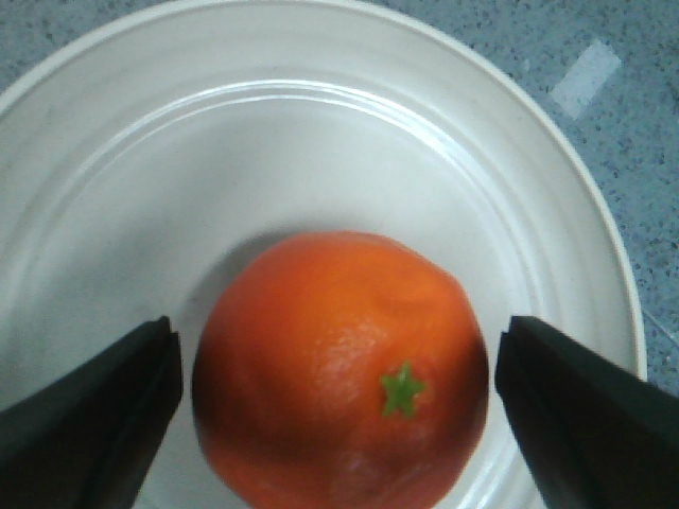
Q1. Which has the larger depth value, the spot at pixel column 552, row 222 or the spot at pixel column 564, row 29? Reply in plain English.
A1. Between the spot at pixel column 564, row 29 and the spot at pixel column 552, row 222, the one that lies farther from the camera is the spot at pixel column 564, row 29.

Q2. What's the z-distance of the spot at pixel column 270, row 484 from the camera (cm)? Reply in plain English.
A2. The spot at pixel column 270, row 484 has a depth from the camera of 10.4 cm.

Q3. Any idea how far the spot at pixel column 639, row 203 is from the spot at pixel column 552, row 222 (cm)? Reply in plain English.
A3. Straight-line distance, the spot at pixel column 639, row 203 to the spot at pixel column 552, row 222: 5.6 cm.

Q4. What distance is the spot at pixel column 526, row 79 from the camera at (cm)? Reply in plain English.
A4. The spot at pixel column 526, row 79 has a depth from the camera of 19.9 cm.

